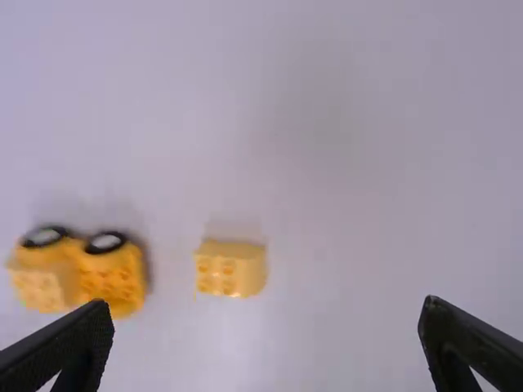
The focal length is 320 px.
| the yellow lego block seen at [231, 269]_width (mm) | 50 |
| depth at the yellow lego block seen at [231, 269] (mm) | 212 |
